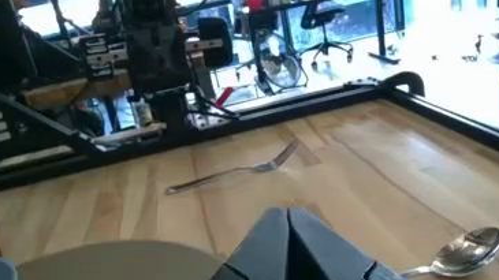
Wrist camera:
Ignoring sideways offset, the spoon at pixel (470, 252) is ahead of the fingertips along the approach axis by 19.6cm.
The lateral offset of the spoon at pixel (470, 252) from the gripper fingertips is 15.5cm right.
